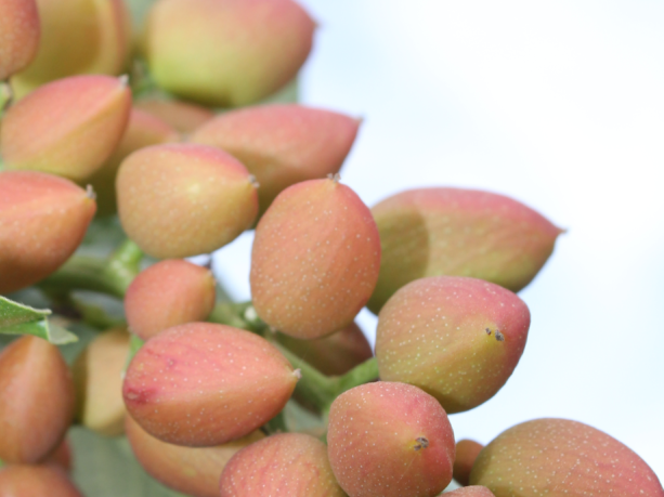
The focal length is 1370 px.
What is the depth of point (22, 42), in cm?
16.7
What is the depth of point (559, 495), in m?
0.140
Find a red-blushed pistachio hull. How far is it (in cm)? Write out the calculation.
Location: (458, 239)
Edges: (382, 239), (556, 237)
Apparent span = √((556 - 382)² + (239 - 237)²) = 174 px
True span ≈ 2.1 cm
Distance from the camera = focal length · true span / apparent span = 1370 · 2.1 / 174 = 16.5 cm
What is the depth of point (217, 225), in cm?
15.8
